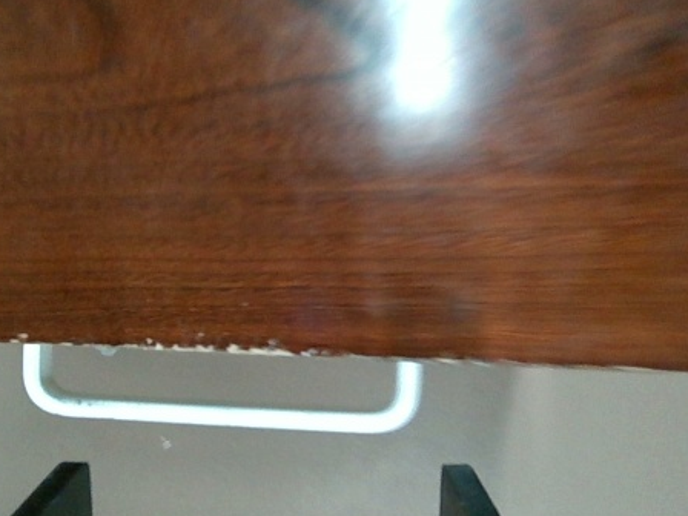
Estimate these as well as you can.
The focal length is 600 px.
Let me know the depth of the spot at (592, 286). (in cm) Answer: 19
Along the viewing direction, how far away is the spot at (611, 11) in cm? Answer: 20
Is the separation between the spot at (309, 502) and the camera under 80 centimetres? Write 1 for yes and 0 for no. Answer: 1
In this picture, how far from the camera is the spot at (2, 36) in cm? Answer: 19
